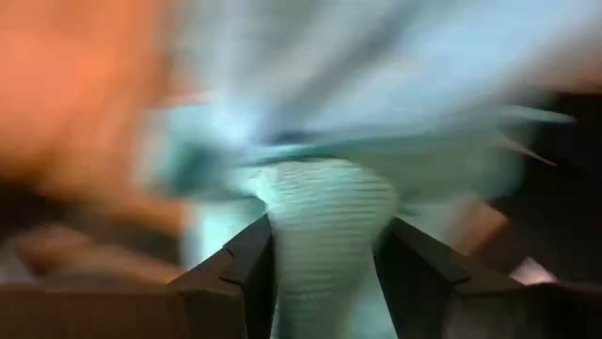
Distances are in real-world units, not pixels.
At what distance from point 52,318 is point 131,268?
0.721ft

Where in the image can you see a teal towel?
(324, 226)

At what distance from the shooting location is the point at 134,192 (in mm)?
214

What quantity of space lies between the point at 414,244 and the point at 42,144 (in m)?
0.220

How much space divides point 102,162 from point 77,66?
0.061 metres

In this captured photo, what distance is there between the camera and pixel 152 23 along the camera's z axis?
0.176 metres

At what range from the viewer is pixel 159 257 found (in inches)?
9.14

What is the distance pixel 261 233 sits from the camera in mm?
83

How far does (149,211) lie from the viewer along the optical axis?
219 mm

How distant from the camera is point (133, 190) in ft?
0.700

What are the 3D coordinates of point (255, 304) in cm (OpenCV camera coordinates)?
(-1.0, 2.9, 6.6)

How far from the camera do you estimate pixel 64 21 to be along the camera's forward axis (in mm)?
163

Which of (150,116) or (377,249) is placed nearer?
(377,249)

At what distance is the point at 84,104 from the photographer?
183 millimetres

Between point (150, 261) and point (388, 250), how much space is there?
204 mm

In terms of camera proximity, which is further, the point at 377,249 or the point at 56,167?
the point at 56,167

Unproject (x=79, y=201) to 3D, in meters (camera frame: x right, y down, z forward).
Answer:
(-0.150, 0.019, 0.202)

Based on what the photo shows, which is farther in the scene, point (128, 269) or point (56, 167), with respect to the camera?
point (128, 269)
